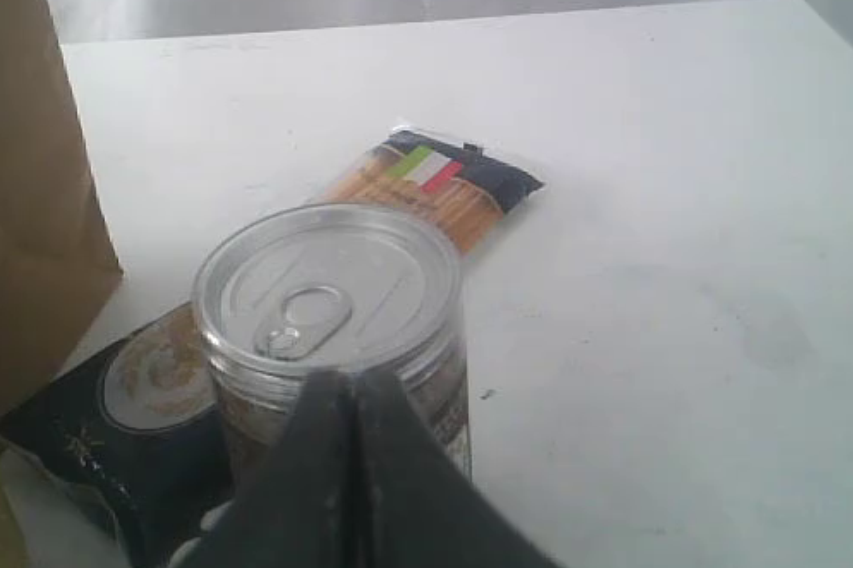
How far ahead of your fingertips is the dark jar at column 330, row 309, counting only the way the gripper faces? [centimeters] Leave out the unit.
10.5
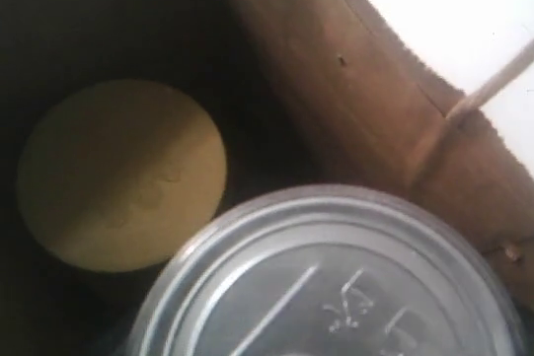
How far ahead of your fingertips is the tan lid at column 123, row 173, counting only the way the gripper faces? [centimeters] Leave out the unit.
10.1
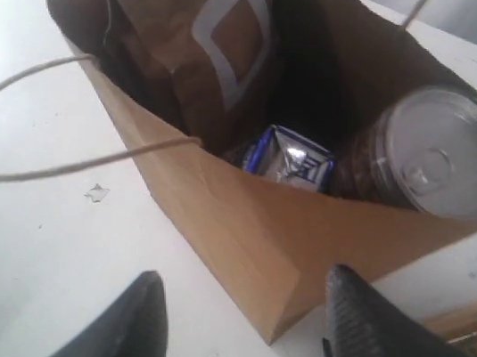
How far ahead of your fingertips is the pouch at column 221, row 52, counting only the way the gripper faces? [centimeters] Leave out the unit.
16.0
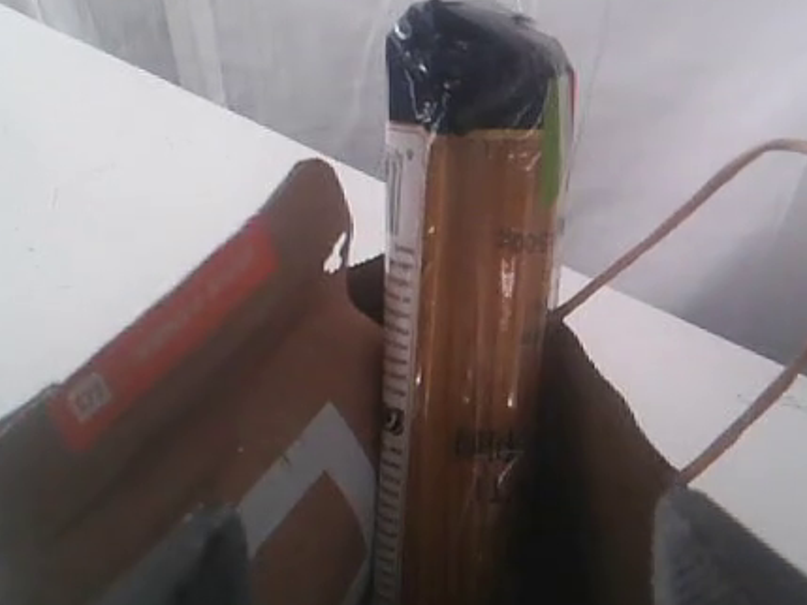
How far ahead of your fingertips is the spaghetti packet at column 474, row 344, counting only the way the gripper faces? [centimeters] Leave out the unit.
13.5
